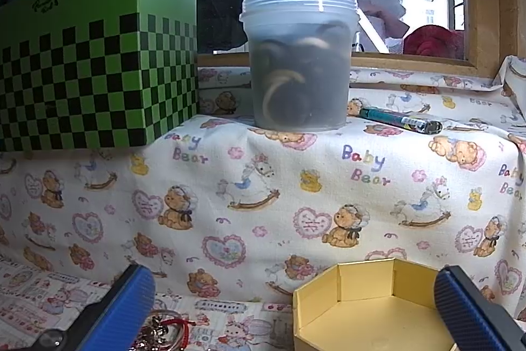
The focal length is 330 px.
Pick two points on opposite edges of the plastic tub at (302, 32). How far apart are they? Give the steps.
Actual size ≈ 7.7 cm
Edge pixels: (250, 61), (350, 61)
Apparent size = 350 - 250 = 100 px
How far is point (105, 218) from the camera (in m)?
0.26
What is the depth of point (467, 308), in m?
0.08
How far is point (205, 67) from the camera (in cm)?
33.9
